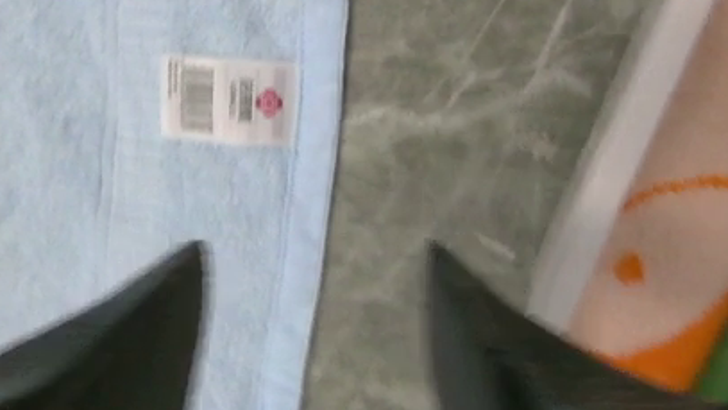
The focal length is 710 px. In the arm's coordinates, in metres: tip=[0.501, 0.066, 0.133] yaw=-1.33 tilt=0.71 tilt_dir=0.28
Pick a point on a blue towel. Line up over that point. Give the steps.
Blue towel: pixel (8, 104)
Going straight down, the gripper lands at: (339, 173)
Offset right in the picture ≈ -0.123 m
Offset up in the picture ≈ 0.026 m
Picture right, in the arm's axes = (cos(yaw), sin(yaw)) = (cos(-1.33), sin(-1.33)) = (0.238, -0.971)
Picture up, in the arm's axes = (-sin(yaw), cos(yaw)) = (0.971, 0.238)
Move = offset right × picture right + offset up × picture up = -0.123 × (0.238, -0.971) + 0.026 × (0.971, 0.238) = (-0.004, 0.126) m
New position = tip + move = (0.501, 0.066) + (-0.004, 0.126) = (0.497, 0.192) m
Distance to move = √((-0.004)² + 0.126²) = 0.126 m
Lined up before moving (within 0.02 m)? 0.126 ≥ 0.02, so no
